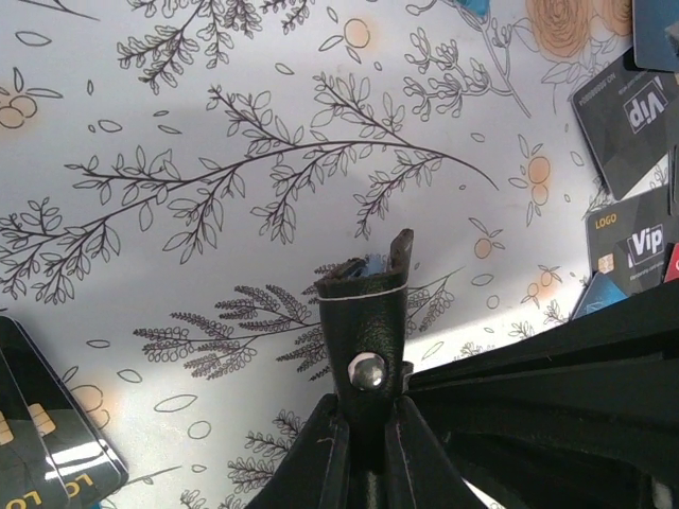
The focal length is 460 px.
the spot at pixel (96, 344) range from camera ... 12.1 cm.
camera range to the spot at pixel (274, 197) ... 13.7 cm.
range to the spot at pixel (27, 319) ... 11.4 cm.
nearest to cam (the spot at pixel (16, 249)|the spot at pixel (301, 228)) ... The spot at pixel (16, 249).
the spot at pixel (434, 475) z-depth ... 6.1 cm.
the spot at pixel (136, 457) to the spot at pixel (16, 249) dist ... 6.3 cm.
